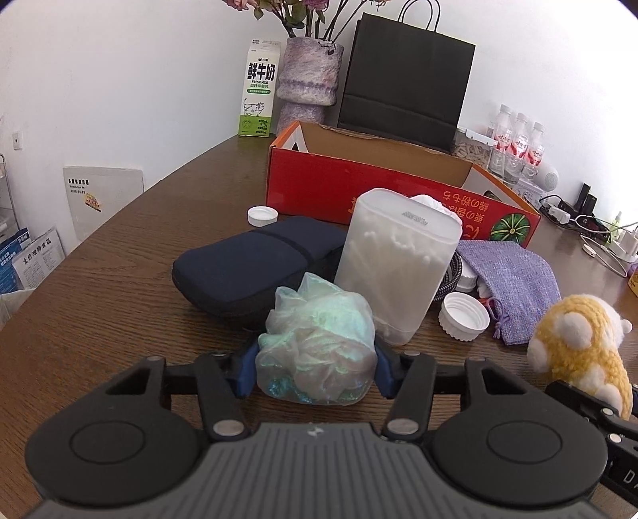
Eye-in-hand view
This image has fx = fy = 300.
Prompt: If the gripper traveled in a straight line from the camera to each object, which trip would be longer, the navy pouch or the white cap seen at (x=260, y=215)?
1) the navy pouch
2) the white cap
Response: 2

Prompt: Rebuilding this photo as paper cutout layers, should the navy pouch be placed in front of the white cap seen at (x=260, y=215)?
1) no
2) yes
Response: 2

